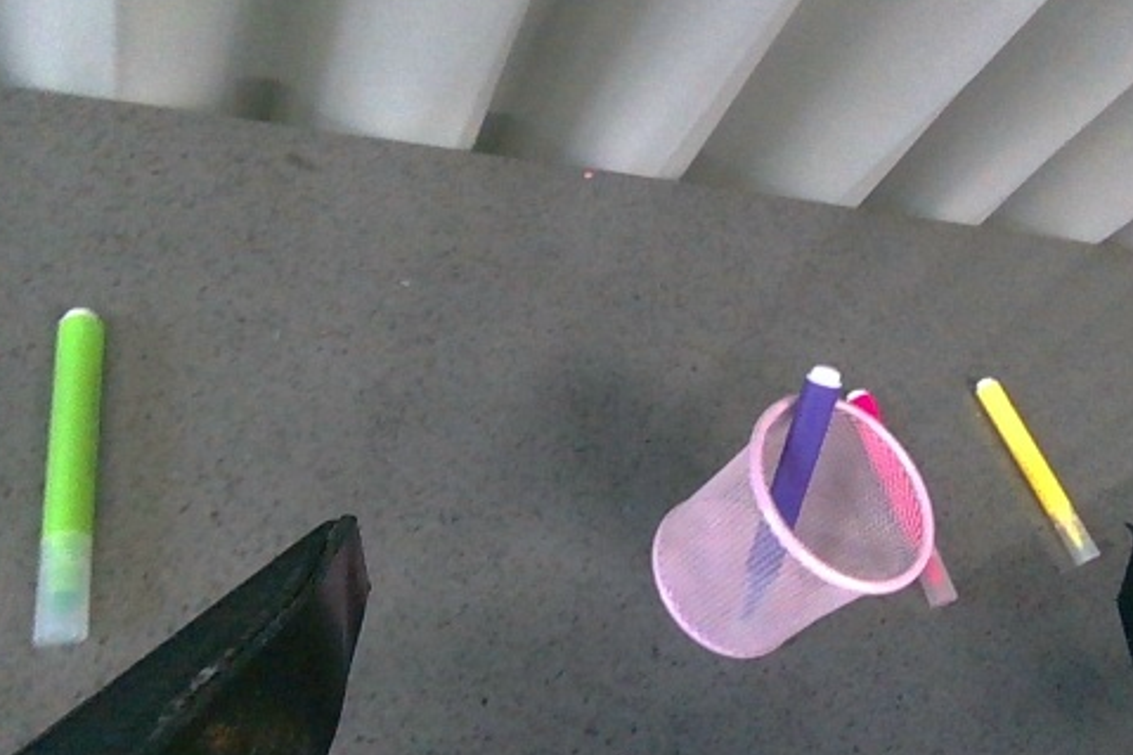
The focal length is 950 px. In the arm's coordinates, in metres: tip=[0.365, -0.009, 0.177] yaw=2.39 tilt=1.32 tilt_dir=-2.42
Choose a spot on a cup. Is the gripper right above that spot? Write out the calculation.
Cup: pixel (793, 557)
Where the gripper would land: below the image
Gap right in the image ≈ 0.124 m
Gap up in the image ≈ 0.137 m
Image right, in the arm's axes = (cos(yaw), sin(yaw)) = (cos(2.39), sin(2.39)) = (-0.731, 0.683)
Image up, in the arm's axes = (-sin(yaw), cos(yaw)) = (-0.683, -0.731)
Move = gap right × image right + gap up × image up = 0.124 × (-0.731, 0.683) + 0.137 × (-0.683, -0.731) = (-0.184, -0.015) m
Goal = tip + move = (0.365, -0.009) + (-0.184, -0.015) = (0.181, -0.024) m
Length of the move = √((-0.184)² + (-0.015)²) = 0.185 m
Lined up (within 0.02 m)? 0.185 ≥ 0.02, so no
